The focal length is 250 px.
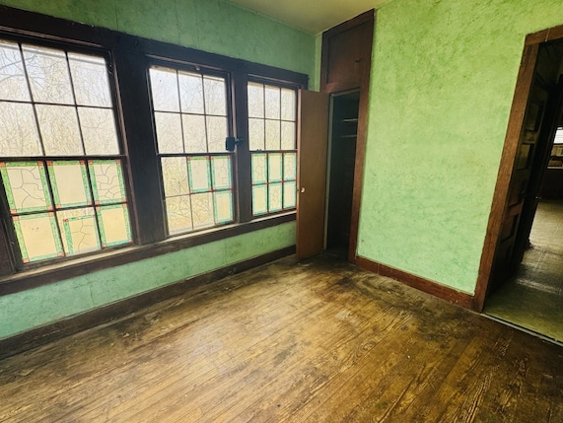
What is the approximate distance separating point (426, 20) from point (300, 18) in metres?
1.27

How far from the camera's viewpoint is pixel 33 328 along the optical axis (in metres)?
1.84

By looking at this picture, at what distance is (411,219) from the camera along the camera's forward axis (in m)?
2.70

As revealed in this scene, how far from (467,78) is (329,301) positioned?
2298mm

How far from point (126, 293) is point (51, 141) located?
1.36 metres

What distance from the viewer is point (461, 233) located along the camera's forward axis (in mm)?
2379

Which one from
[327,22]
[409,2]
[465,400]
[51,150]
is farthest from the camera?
[327,22]

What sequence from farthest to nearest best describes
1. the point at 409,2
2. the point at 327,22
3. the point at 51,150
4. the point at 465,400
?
the point at 327,22
the point at 409,2
the point at 51,150
the point at 465,400

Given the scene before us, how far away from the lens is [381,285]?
110 inches

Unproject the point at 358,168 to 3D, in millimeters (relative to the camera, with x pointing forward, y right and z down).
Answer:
(3037, 907, -516)

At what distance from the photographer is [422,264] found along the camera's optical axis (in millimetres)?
2669

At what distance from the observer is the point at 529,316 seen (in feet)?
7.45

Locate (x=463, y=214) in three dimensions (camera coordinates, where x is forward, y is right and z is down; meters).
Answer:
(2.35, 1.65, 0.03)

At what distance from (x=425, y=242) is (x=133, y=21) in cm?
327

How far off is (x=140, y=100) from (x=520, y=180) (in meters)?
3.50

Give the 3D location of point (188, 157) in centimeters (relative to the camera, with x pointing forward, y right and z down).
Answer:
(247, -92, -54)

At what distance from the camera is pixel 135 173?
215 centimetres

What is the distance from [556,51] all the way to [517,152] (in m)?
1.25

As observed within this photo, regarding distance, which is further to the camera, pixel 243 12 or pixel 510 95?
pixel 243 12

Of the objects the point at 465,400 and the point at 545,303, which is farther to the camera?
the point at 545,303

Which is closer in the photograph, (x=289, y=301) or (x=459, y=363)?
(x=459, y=363)

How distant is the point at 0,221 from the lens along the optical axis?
5.51 ft

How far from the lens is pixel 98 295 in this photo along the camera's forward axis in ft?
6.86
